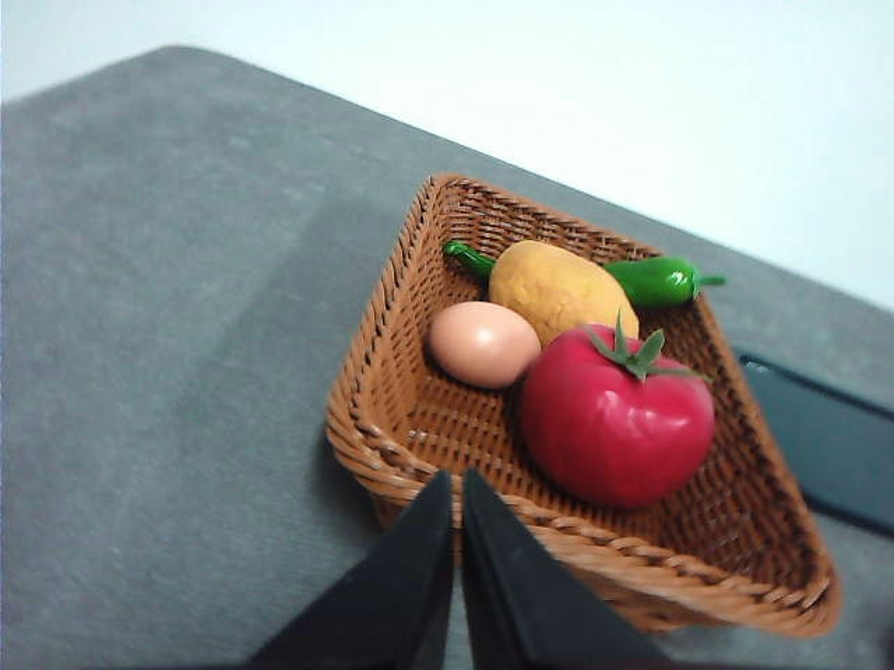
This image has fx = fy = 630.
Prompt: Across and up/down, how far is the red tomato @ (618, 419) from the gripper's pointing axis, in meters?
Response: Right by 0.063 meters; down by 0.050 meters.

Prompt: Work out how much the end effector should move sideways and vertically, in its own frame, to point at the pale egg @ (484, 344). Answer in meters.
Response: Right by 0.012 meters; down by 0.043 meters.

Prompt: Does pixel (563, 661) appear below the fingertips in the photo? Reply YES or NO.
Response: YES.

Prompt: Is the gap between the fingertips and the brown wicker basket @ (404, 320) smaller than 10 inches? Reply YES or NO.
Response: YES.

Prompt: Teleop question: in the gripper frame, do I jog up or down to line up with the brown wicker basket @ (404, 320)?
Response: Down.

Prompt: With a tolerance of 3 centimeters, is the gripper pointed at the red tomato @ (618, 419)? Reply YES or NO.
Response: NO.

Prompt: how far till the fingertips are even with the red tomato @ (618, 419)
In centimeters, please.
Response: 12.2 centimeters.

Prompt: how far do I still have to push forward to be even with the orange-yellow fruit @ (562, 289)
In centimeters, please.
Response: 23.0 centimeters.

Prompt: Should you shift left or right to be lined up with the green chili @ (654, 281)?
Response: Right.

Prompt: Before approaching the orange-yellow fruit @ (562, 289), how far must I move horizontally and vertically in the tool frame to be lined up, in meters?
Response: Right by 0.056 meters; down by 0.027 meters.

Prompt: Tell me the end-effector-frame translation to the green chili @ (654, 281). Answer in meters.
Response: Right by 0.124 meters; down by 0.038 meters; forward by 0.284 meters.

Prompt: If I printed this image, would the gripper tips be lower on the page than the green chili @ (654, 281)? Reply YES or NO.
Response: YES.

